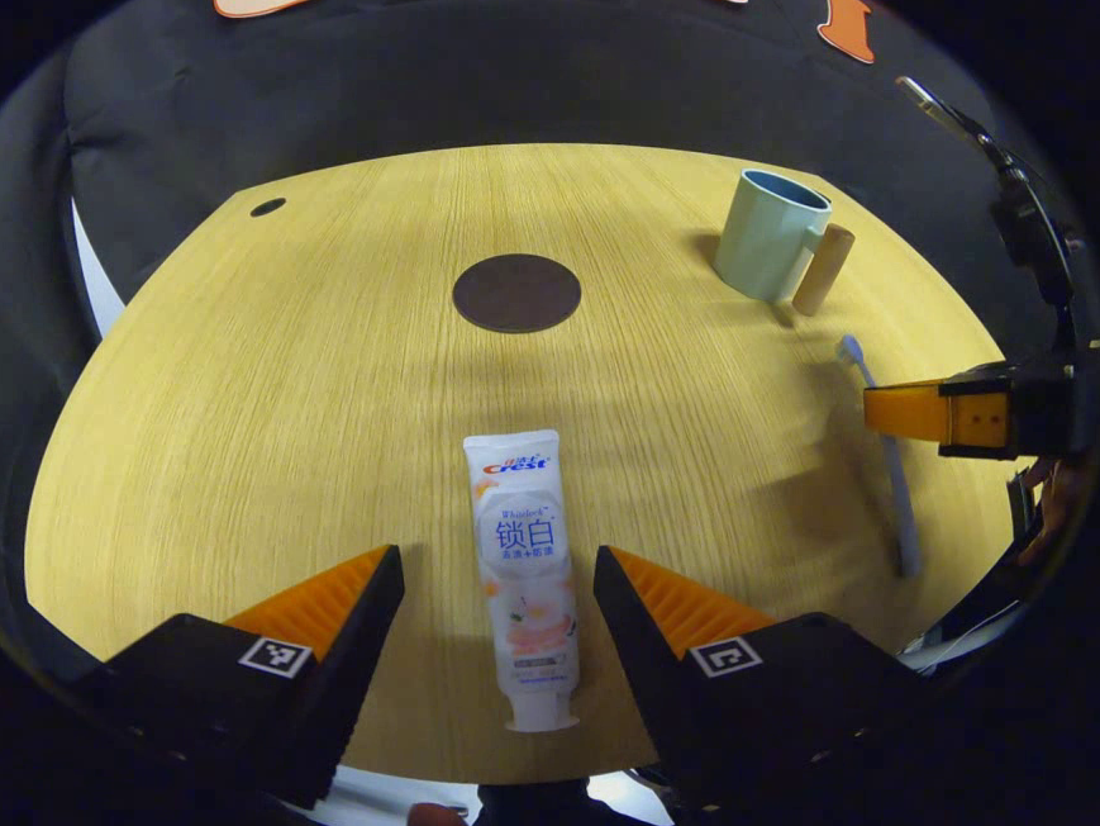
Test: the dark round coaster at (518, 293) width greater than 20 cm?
Nope.
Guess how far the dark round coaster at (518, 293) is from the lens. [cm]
The dark round coaster at (518, 293) sits 29.4 cm from the camera.
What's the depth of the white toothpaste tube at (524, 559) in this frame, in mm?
The white toothpaste tube at (524, 559) sits 148 mm from the camera.
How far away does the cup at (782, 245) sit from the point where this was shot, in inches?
The camera is separated from the cup at (782, 245) by 9.2 in.
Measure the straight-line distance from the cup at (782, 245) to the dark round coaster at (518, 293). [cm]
distance from the cup at (782, 245) to the dark round coaster at (518, 293) is roughly 21.2 cm
